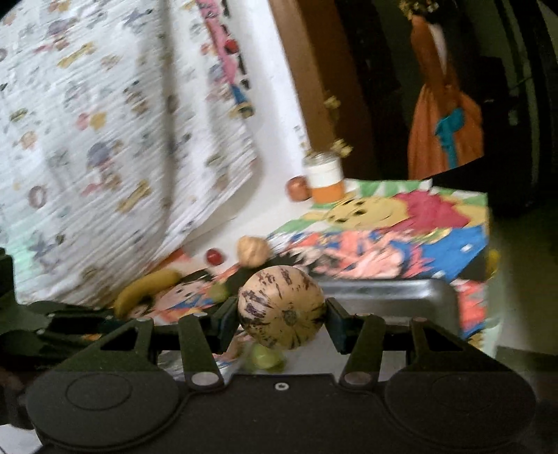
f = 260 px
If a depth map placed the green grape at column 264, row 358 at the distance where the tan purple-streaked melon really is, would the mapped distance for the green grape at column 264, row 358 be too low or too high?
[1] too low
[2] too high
[1] too low
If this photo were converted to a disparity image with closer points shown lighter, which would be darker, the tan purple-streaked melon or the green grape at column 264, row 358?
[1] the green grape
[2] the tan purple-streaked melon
[1] the green grape
